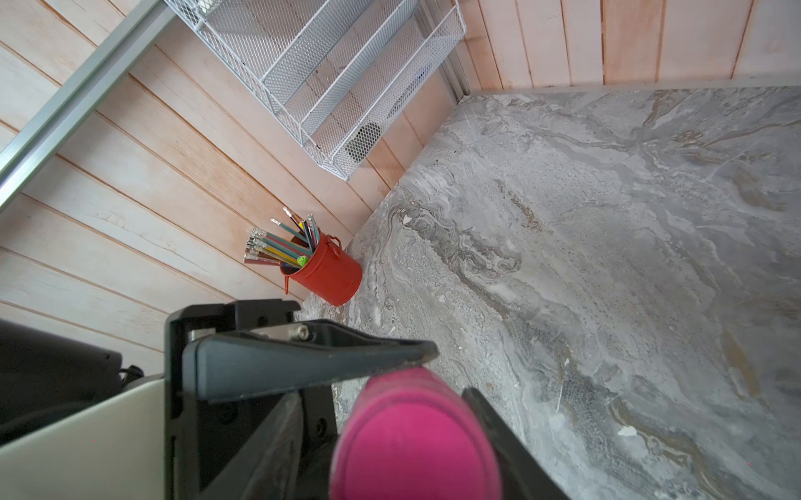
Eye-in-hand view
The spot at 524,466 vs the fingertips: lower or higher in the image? lower
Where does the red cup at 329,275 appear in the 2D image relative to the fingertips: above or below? above
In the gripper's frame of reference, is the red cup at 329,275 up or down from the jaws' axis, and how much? 16.6cm down
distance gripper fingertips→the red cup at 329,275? 39.4cm
